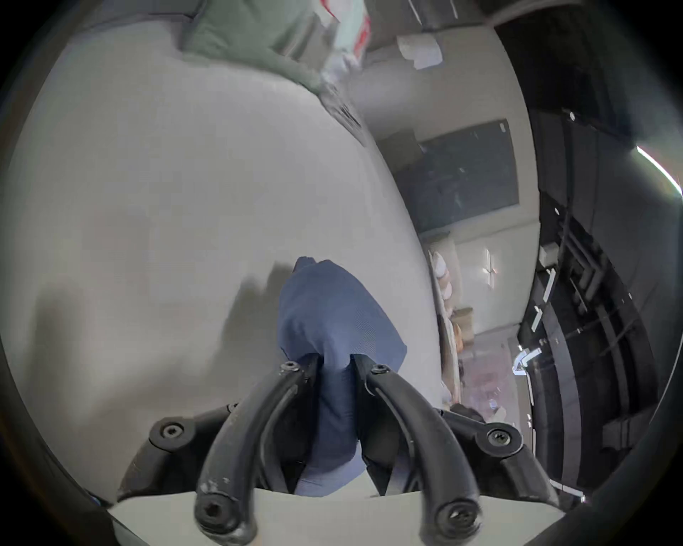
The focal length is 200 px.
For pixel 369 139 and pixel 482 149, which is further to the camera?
pixel 482 149

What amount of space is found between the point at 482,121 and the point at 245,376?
3268 mm

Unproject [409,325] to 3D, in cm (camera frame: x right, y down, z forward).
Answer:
(20.2, 15.9, 57.0)

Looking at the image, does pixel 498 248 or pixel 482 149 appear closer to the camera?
pixel 482 149

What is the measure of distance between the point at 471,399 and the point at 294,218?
7.77 meters

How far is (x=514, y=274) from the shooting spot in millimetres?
3333

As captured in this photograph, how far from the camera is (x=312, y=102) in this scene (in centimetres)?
36.2

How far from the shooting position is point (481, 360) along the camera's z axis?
5447 mm

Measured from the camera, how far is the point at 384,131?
2.18 metres

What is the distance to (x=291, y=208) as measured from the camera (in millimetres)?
219

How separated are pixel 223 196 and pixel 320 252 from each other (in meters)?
0.14

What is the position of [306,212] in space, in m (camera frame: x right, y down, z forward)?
(-0.044, -0.075, 0.243)

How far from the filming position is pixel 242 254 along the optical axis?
0.15 meters

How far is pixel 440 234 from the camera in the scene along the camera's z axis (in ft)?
10.19

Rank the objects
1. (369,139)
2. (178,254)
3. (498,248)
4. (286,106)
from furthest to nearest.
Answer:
(498,248) > (369,139) > (286,106) > (178,254)

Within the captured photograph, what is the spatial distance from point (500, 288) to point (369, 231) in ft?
15.82

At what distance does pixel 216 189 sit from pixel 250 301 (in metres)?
0.10

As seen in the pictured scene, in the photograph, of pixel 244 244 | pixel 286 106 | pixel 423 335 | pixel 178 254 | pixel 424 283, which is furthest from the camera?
pixel 424 283

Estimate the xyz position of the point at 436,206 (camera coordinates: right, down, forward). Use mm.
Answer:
(1479, -1038, 2832)

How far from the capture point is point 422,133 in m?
2.10

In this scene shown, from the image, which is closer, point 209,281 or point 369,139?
point 209,281

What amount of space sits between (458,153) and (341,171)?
2.79 metres

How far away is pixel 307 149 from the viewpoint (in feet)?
0.94
